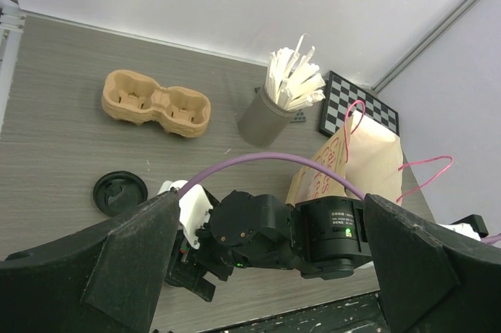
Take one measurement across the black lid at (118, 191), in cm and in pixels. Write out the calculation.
Actual size ≈ 8.9 cm
Edge pixels: (95, 203), (141, 180)
Apparent size = √((141 - 95)² + (203 - 180)²) = 51 px
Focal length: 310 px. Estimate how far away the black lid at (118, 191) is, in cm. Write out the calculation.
Distance from the camera = focal length · actual size / apparent size = 310 · 8.9 / 51 = 54.1 cm
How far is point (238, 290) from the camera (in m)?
0.60
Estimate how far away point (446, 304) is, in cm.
7.7
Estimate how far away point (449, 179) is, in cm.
100.0
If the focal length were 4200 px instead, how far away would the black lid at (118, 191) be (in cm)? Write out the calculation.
Distance from the camera = focal length · actual size / apparent size = 4200 · 8.9 / 51 = 732.9 cm
